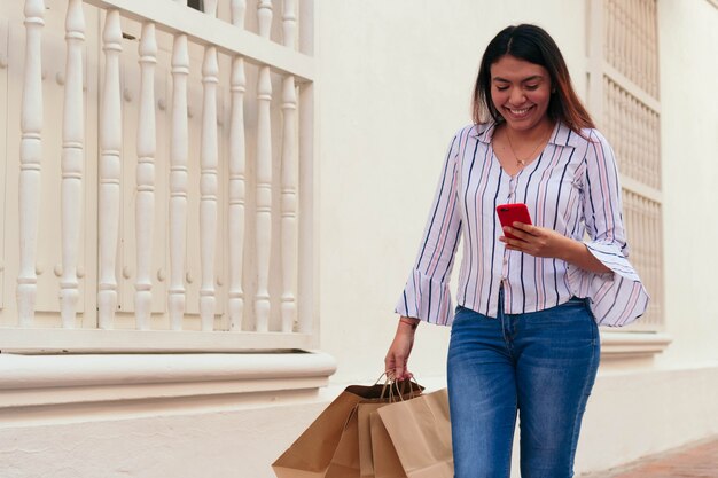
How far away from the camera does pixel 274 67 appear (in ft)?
20.6

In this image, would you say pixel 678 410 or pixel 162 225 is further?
pixel 678 410

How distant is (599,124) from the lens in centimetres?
1069

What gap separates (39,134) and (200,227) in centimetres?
106

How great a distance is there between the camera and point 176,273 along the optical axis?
5663 millimetres

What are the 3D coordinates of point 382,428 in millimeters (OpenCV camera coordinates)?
(57, 462, 4213)

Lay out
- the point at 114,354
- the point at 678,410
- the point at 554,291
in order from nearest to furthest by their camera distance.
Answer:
the point at 554,291 → the point at 114,354 → the point at 678,410

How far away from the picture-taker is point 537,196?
4.16 m

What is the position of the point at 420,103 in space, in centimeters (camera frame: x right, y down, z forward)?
(28, -62, 789)

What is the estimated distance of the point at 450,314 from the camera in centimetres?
456

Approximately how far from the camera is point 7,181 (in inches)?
208

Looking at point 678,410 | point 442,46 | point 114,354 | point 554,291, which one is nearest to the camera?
point 554,291

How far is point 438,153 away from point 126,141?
8.03 ft

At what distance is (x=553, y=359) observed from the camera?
4062mm

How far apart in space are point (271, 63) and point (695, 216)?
8167 mm

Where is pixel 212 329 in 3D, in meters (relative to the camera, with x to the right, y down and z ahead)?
(-0.51, 0.31, 5.99)

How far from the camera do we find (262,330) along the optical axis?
617 cm

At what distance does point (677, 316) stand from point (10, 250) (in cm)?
861

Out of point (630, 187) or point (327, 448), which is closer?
point (327, 448)

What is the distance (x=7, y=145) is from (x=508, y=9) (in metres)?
4.30

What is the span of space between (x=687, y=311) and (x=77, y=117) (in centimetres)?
912

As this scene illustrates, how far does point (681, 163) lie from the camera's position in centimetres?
1344

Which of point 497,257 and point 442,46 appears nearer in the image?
point 497,257
